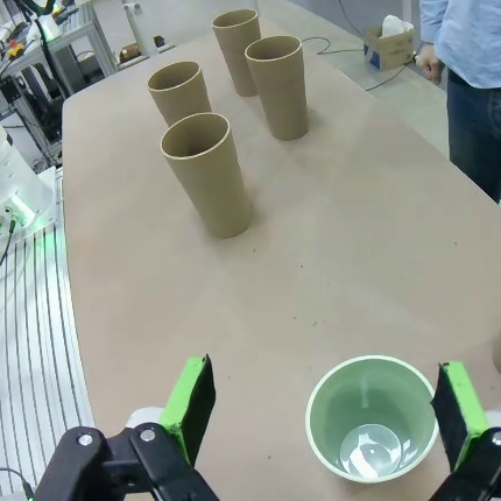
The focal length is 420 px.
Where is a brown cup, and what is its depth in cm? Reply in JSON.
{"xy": [218, 171], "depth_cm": 47.9}
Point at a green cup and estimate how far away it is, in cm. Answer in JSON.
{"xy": [371, 422], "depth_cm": 36.8}
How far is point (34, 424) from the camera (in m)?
0.577
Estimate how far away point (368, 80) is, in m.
2.443
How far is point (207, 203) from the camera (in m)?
0.517
